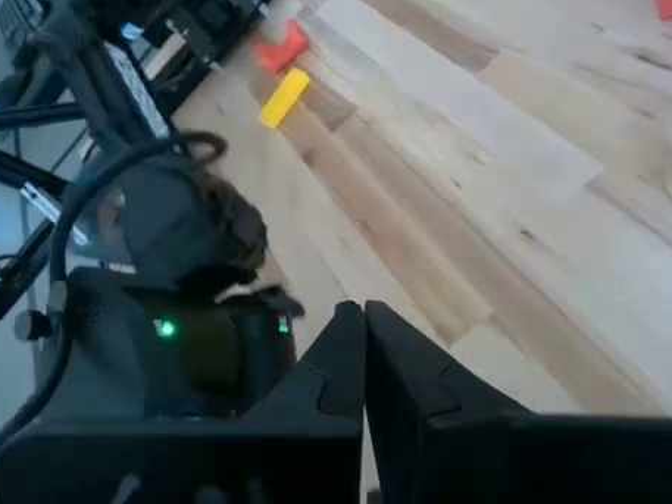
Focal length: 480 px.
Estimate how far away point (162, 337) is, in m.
0.191
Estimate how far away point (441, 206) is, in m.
0.415
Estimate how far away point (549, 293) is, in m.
0.341
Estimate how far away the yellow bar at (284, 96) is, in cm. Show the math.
True size ≈ 7.7 cm
Edges: (264, 124), (303, 72)
Apparent size = √((303 − 264)² + (124 − 72)²) = 65 px
Distance from the camera = focal length × true size ÷ apparent size = 480 × 7.7 ÷ 65 = 56.9 cm
